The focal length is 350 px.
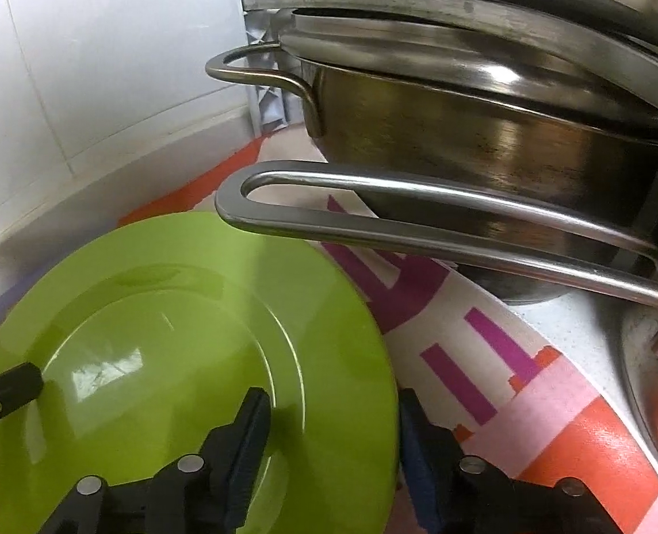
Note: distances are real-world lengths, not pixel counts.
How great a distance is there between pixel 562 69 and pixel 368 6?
0.205 feet

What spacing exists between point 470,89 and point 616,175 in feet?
0.18

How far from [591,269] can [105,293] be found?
0.20m

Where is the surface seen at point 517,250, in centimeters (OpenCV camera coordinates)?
(4.9, -0.5, 8.3)

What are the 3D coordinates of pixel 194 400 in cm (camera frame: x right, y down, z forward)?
(-5.2, 5.0, 12.3)

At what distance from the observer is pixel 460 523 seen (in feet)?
0.18

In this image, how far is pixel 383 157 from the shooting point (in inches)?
4.72

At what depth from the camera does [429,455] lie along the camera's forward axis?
75 mm

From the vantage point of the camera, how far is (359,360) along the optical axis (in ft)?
0.35

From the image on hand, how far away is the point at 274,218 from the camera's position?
0.09m

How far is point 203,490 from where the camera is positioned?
6.4cm

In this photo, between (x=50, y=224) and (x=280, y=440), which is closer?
(x=280, y=440)

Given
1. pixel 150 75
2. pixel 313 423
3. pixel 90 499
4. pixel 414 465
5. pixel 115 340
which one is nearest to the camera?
pixel 90 499

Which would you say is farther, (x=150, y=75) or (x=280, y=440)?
(x=150, y=75)

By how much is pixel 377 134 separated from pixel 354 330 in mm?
67

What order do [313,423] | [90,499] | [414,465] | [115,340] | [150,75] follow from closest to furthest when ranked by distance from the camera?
[90,499], [414,465], [313,423], [115,340], [150,75]

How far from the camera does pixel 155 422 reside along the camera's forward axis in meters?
0.12

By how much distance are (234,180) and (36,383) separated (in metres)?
0.13

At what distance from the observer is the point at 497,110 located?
0.08 metres

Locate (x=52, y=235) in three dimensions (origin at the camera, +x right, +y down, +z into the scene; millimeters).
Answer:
(-168, -24, 168)

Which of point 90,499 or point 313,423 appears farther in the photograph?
point 313,423

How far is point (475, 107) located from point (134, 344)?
0.519ft

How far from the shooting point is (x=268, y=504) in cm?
8.7
